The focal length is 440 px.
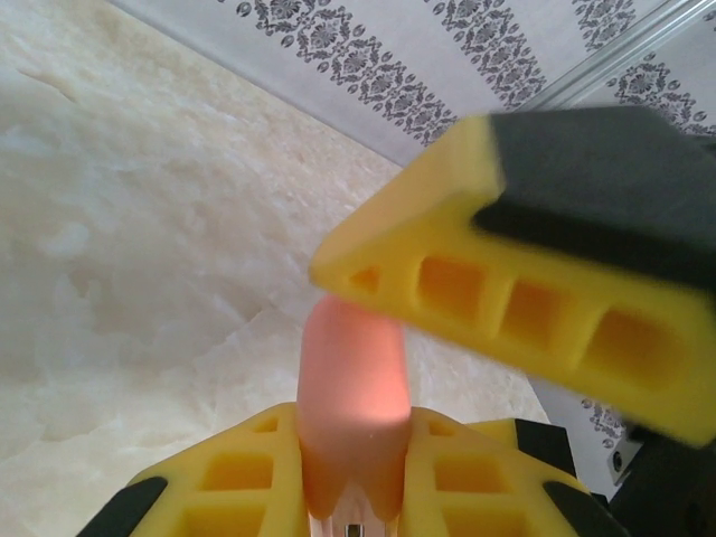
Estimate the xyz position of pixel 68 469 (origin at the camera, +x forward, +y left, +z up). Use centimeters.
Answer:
(16.3, 10.6, -7.4)

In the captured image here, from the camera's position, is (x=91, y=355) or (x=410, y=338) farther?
(x=410, y=338)

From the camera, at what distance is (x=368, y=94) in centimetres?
57.2

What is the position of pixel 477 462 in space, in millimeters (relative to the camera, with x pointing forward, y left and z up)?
(69, -20, -30)

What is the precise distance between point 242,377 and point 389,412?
192 mm

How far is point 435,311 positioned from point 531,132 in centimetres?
3.0

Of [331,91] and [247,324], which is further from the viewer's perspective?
[331,91]

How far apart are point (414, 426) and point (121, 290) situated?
188 mm

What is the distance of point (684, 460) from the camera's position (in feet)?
0.305

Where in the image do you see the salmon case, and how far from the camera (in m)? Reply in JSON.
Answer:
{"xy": [352, 358], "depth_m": 0.076}

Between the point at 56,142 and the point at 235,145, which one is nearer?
the point at 56,142

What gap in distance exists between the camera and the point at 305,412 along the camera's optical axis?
7.3 centimetres

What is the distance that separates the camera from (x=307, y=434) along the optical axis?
0.072 metres

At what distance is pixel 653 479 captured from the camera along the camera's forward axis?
0.102 m

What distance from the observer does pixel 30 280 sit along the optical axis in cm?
18.6

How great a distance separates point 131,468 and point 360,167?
443 millimetres

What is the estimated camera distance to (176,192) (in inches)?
11.06

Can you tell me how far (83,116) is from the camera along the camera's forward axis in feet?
0.833
